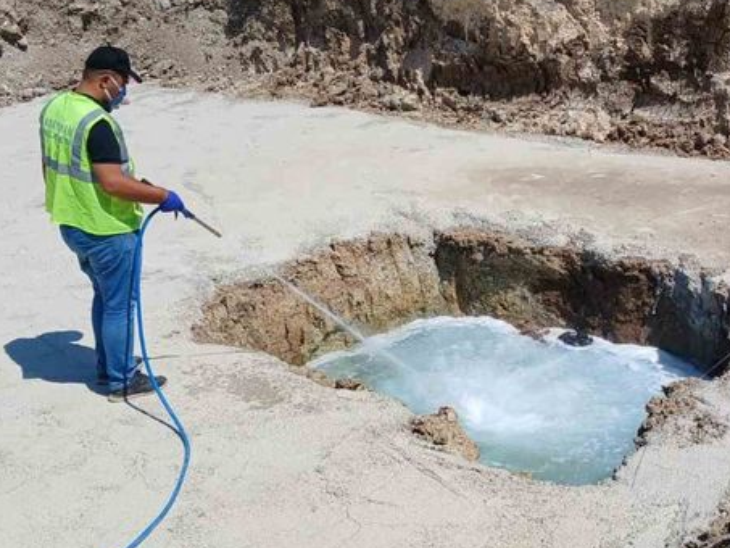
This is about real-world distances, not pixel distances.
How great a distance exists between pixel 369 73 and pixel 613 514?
29.6 ft

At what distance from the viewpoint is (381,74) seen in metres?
11.9

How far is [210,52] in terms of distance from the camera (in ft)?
44.9

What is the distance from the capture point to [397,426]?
4.42m

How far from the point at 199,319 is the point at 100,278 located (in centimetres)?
153

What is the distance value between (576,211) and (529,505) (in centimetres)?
404

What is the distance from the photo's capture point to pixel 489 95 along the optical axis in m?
10.9

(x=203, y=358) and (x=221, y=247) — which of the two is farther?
(x=221, y=247)

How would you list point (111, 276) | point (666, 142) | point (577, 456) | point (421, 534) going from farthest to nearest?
1. point (666, 142)
2. point (577, 456)
3. point (111, 276)
4. point (421, 534)

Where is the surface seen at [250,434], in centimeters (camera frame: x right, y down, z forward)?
(-53, 74, 436)

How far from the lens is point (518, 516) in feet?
12.2

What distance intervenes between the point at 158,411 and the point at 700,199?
494 cm

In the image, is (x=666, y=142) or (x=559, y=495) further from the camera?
(x=666, y=142)

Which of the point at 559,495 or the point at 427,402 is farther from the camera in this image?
the point at 427,402

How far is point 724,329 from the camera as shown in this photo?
20.2 feet

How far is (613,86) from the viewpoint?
33.1 ft

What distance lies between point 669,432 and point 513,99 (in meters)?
6.92

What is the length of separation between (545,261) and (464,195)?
3.54 ft

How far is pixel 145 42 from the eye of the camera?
1385 centimetres

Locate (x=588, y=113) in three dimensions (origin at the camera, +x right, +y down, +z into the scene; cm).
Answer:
(235, -168, 1001)

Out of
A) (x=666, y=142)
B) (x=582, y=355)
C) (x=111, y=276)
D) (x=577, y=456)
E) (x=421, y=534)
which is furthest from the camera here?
(x=666, y=142)

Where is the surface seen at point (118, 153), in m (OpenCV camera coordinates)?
(-1.11, -0.54, 4.27)

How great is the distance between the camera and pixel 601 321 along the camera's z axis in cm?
708
